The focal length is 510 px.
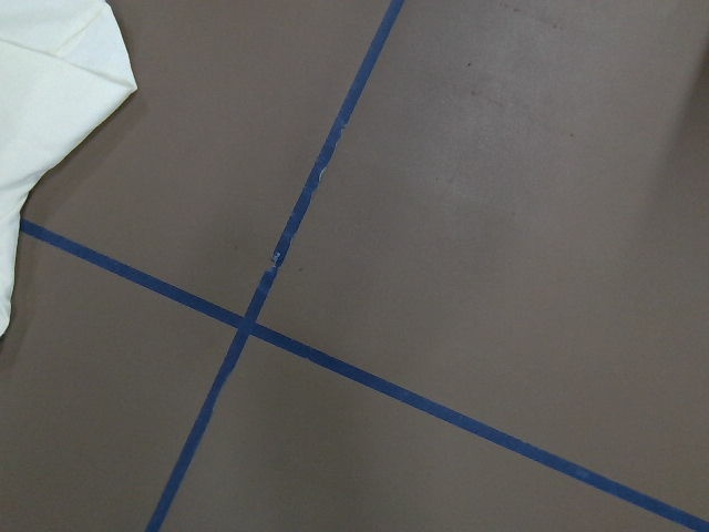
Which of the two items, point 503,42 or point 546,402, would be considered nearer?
point 546,402

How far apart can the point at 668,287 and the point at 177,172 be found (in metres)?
0.397

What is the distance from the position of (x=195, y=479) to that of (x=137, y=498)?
0.151ft

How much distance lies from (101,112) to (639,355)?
1.515 ft

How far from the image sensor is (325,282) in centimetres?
40.2

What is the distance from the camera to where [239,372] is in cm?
39.6

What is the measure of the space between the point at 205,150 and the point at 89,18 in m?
0.150

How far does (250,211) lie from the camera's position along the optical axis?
0.408 meters

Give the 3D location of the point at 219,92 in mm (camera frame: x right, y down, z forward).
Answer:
(-111, -140, 417)

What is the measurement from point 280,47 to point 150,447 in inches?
13.12

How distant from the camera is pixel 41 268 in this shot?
0.405 meters

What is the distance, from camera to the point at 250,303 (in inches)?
15.79

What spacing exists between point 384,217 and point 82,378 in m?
0.267

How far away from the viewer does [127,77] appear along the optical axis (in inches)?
16.46

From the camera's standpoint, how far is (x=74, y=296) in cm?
40.3

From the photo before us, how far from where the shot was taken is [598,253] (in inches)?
15.78

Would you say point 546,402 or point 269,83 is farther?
point 269,83

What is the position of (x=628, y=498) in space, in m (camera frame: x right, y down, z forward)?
(0.206, 0.176, 0.385)

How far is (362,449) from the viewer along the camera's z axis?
390 millimetres

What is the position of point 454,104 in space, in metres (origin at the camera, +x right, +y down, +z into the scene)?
(0.080, -0.129, 0.413)

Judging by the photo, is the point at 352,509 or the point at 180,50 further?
the point at 180,50
